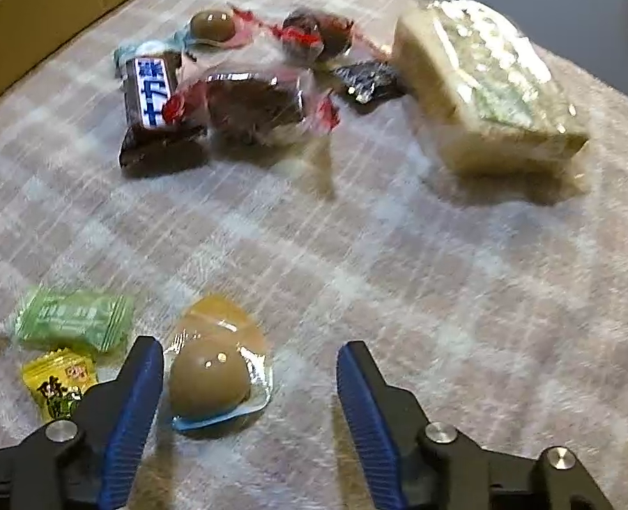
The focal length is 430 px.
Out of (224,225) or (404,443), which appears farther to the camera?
(224,225)

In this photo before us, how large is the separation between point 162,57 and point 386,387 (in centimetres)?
19.3

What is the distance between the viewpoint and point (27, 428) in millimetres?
121

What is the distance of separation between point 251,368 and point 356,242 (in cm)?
6.6

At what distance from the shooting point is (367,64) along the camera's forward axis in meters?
0.217

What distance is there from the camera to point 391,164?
0.194m

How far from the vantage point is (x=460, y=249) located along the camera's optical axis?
0.174 meters

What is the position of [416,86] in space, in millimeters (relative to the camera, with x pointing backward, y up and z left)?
(-207, 86, -55)

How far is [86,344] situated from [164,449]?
4.7 centimetres

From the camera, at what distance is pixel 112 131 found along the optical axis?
195 millimetres

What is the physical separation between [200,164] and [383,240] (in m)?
0.088

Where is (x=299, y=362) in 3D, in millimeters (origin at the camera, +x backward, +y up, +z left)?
(-145, -37, 4)

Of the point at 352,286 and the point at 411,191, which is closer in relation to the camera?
the point at 352,286

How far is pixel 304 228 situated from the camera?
17.4 cm

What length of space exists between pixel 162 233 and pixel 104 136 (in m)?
0.072

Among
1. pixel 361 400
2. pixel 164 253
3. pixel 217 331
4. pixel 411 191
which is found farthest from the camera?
pixel 411 191

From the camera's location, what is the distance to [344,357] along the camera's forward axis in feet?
0.393

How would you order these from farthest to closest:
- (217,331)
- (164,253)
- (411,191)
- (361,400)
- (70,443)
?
(411,191) > (164,253) > (217,331) > (361,400) > (70,443)

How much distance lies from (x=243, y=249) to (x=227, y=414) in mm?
65

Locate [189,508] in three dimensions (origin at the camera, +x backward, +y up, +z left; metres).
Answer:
(-0.116, -0.082, 0.037)

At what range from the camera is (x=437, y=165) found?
196mm

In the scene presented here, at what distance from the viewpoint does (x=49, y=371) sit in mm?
126

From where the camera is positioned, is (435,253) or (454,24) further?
(454,24)
